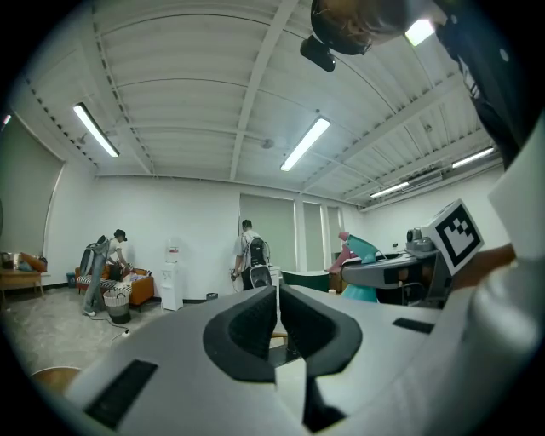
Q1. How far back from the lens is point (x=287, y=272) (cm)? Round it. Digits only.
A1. 249

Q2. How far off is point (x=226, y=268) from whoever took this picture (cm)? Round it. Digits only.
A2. 243

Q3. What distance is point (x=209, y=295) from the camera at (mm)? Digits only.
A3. 1963

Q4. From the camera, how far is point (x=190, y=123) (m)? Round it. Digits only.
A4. 1.37

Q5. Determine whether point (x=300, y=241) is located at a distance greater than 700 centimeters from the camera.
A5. nope

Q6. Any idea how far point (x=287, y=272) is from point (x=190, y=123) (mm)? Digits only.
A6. 3048

